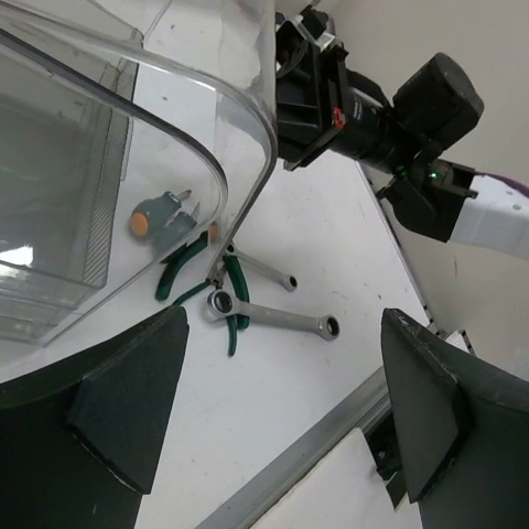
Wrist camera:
To shift a digital zoom from framing the screwdriver @ (158, 214) to framing the wrench @ (271, 316), which horizontal direction must the view pan in the image, left or right? Answer: right
If the screwdriver @ (158, 214) and the wrench @ (271, 316) traded places, would the wrench @ (271, 316) then be on the left or right of the screwdriver @ (158, 214) in the photo? Answer: left
Pulling a blind down over this picture from the top, which disappears first: the wrench @ (271, 316) or the screwdriver @ (158, 214)? Answer: the screwdriver
